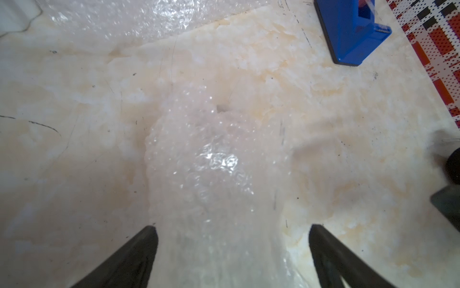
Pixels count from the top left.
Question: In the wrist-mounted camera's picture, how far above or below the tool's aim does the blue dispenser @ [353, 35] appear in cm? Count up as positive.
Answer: +12

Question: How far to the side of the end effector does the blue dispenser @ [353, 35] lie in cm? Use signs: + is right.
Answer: +20

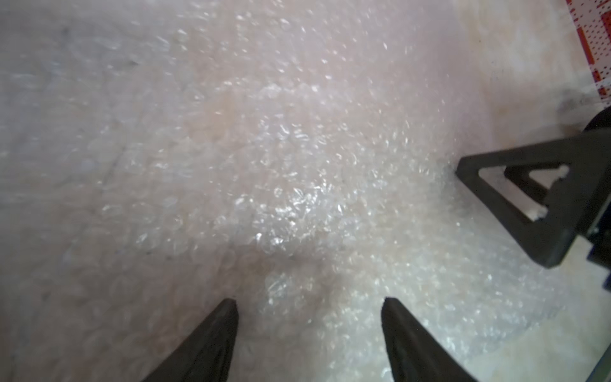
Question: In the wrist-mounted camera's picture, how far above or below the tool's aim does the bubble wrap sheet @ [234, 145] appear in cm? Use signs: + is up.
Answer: +6

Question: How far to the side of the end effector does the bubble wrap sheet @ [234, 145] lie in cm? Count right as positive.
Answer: -4

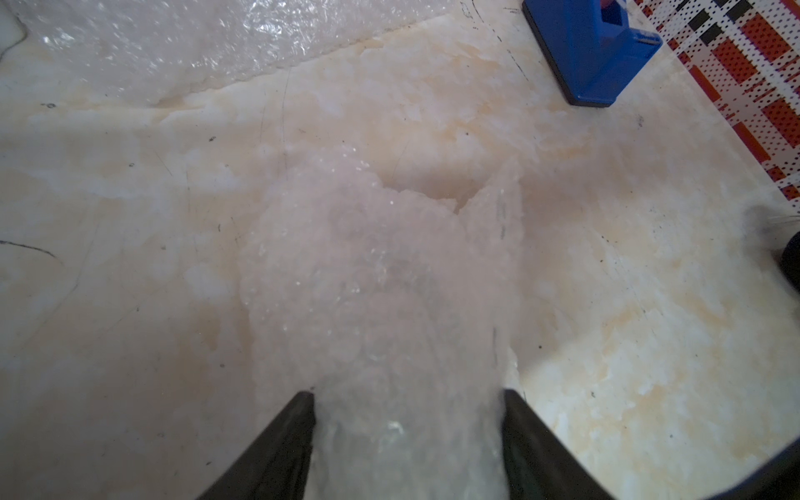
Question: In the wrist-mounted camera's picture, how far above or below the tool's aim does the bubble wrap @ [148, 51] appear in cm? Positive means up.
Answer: +11

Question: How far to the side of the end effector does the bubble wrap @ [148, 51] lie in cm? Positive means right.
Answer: -12

